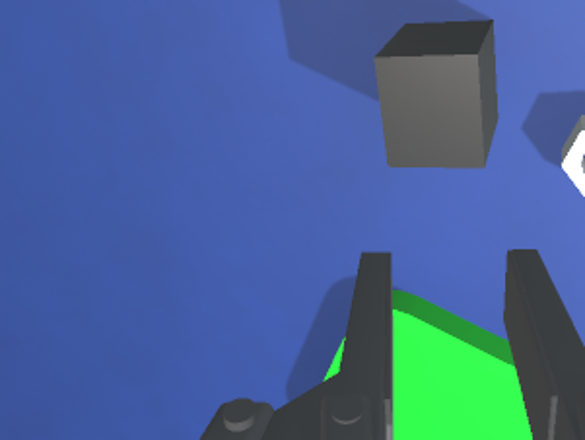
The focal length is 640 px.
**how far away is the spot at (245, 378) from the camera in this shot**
Roughly 34.5 centimetres from the viewpoint.

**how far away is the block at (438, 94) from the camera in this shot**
Roughly 18.2 centimetres from the viewpoint.

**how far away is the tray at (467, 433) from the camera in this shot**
Roughly 30.2 centimetres from the viewpoint.

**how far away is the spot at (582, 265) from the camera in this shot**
Roughly 23.7 centimetres from the viewpoint.

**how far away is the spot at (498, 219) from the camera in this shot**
Roughly 24.1 centimetres from the viewpoint.

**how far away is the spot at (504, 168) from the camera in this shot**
Roughly 22.9 centimetres from the viewpoint.

